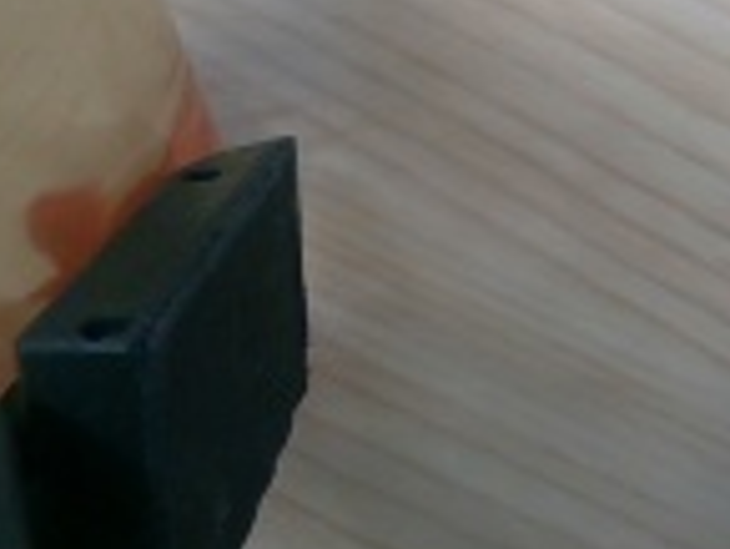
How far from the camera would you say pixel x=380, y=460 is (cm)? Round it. approx. 12 cm
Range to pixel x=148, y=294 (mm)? approx. 72 mm
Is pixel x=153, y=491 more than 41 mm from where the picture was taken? yes
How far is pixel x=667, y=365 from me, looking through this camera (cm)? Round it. approx. 11 cm
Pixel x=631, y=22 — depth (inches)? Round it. approx. 5 in
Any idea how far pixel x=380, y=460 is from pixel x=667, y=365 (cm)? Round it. approx. 3 cm
